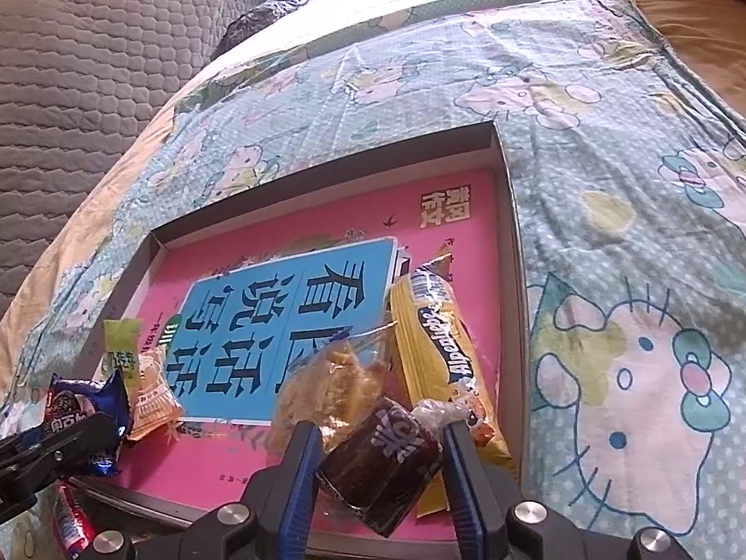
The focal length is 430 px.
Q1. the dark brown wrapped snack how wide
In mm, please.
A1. roughly 28 millimeters

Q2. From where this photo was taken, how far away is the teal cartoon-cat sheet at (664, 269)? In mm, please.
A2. roughly 164 millimeters

